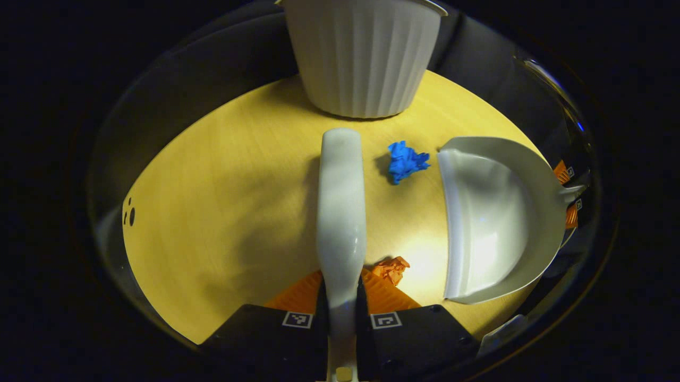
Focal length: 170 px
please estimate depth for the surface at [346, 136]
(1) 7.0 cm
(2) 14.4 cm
2
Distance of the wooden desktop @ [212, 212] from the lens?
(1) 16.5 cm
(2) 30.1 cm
1
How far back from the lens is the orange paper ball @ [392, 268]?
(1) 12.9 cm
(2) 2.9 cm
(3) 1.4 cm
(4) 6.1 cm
1
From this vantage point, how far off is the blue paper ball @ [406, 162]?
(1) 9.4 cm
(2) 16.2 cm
2
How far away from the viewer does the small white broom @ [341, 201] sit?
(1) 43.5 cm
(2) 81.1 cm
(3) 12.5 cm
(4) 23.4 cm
3
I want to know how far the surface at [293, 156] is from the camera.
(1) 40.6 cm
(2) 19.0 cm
2
